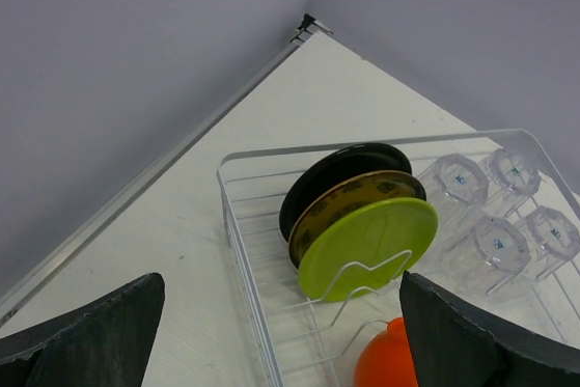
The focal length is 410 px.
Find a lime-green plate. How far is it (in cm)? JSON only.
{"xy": [384, 228], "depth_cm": 36.8}
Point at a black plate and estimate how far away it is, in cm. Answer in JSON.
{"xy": [354, 161], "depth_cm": 37.1}
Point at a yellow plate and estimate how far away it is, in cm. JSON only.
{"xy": [368, 188], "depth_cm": 36.0}
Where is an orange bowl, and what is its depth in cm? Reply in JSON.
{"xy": [384, 375], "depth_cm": 32.3}
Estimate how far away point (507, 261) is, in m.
0.40
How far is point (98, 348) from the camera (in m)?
0.10
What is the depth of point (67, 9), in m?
0.29
